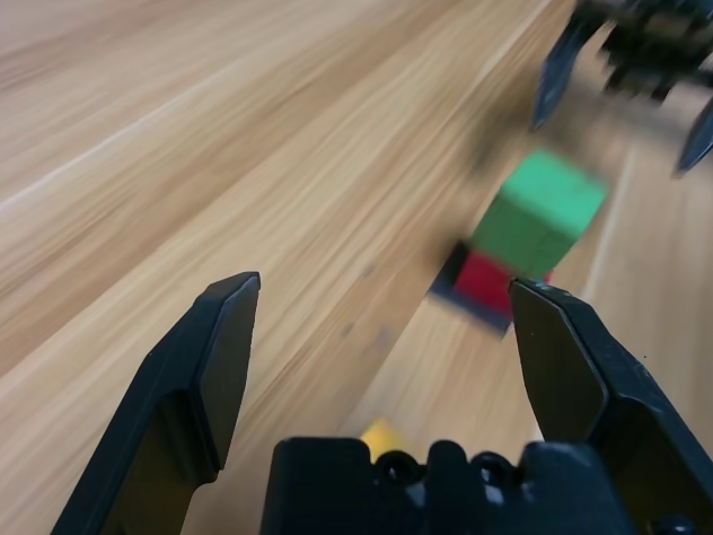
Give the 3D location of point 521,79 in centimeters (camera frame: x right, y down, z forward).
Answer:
(15.5, -17.6, 41.5)

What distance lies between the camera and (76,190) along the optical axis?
0.869 ft

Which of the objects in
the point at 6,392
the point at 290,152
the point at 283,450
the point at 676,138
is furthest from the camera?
the point at 676,138

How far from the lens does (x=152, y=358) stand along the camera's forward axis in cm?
8.2

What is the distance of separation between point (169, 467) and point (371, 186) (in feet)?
0.812

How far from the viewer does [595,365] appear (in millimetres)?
82

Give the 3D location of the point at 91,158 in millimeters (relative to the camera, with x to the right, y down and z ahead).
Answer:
(-169, -70, 282)

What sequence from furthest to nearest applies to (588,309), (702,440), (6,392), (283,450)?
(702,440)
(6,392)
(588,309)
(283,450)

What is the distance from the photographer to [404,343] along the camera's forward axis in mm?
235

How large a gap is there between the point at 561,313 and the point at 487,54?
16.16 inches

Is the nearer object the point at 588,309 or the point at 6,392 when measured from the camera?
the point at 588,309

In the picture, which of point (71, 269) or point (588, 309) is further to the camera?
point (71, 269)

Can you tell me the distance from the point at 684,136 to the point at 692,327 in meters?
0.221

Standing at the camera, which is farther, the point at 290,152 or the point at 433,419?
the point at 290,152

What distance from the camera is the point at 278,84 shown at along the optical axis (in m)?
0.357

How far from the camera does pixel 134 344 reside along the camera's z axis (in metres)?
0.214

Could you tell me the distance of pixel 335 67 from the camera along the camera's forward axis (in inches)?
15.11

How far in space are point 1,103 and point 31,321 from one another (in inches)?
7.21

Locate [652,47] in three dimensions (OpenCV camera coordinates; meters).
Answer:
(0.181, -0.134, 0.270)

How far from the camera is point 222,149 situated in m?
0.303

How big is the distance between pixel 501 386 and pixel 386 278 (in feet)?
0.280

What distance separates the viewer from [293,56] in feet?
1.260

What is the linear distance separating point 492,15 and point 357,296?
1.341 feet
